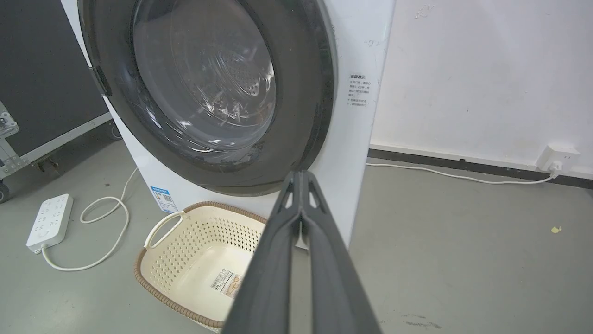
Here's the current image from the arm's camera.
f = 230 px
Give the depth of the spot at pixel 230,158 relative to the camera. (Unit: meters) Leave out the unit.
0.460
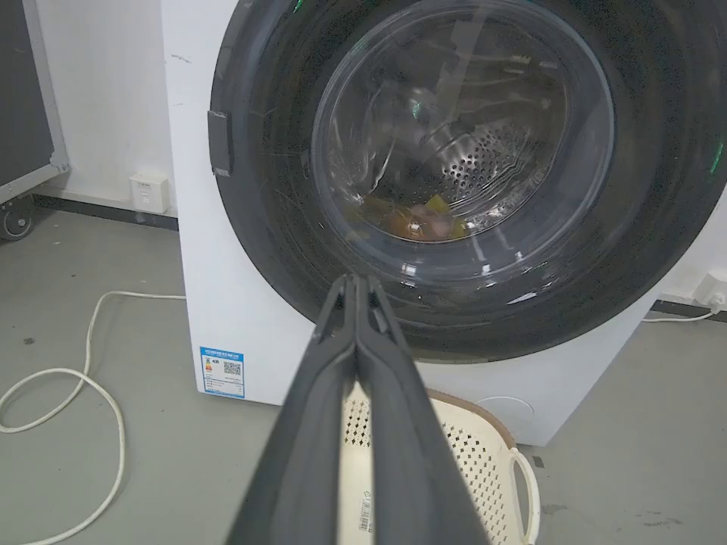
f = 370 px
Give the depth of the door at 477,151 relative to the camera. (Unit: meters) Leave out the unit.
0.416
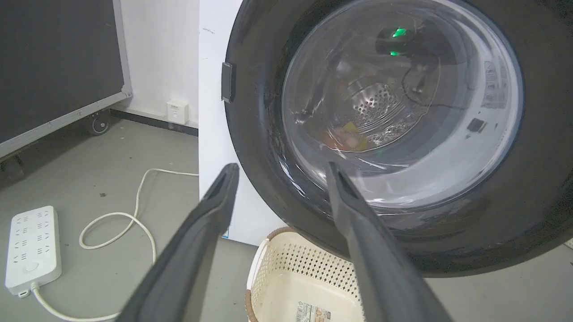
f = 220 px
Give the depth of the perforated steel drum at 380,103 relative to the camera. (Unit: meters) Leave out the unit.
0.400
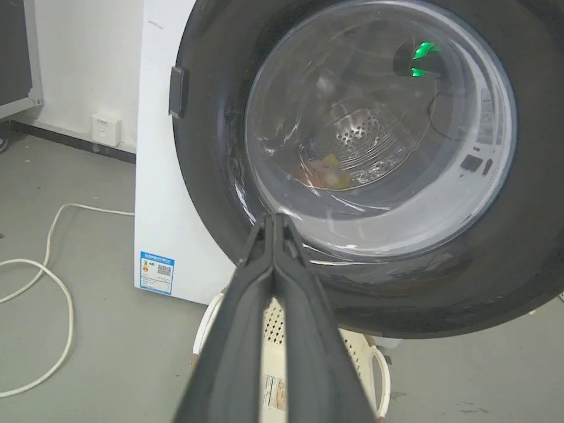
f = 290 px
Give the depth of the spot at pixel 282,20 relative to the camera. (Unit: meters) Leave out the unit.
0.342
